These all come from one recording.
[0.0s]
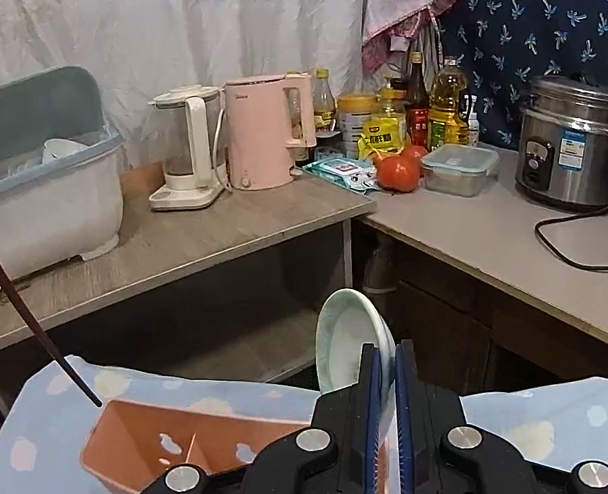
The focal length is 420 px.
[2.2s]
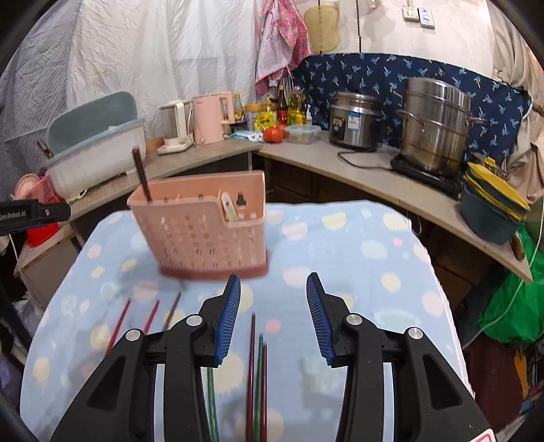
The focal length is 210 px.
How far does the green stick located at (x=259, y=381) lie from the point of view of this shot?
190 mm
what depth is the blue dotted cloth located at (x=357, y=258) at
328 mm
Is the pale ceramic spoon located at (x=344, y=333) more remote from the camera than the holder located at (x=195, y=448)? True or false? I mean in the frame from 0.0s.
False
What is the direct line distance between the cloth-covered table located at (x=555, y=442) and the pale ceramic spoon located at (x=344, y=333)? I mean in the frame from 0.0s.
309 mm
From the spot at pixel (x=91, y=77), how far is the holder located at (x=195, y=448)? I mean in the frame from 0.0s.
658 mm
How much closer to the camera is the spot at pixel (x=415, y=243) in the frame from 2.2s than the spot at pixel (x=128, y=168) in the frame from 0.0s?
559 mm
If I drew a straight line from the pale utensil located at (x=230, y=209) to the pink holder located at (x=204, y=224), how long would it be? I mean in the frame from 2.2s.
55 mm
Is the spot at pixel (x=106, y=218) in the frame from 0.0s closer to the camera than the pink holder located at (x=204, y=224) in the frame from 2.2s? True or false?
False
